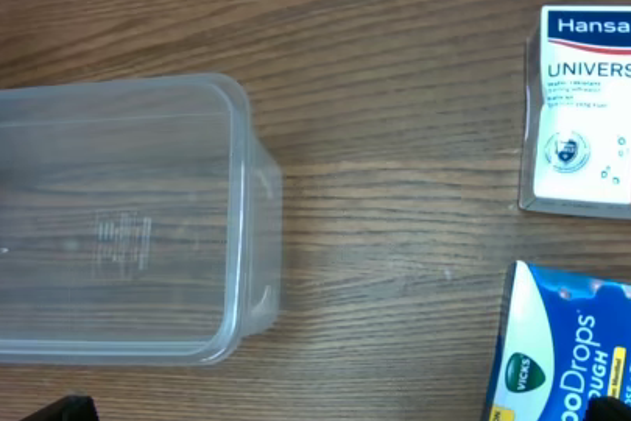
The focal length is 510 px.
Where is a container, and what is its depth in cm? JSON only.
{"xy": [109, 262], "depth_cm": 33.9}
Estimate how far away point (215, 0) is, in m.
0.35
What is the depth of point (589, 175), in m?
0.25
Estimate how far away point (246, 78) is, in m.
0.34
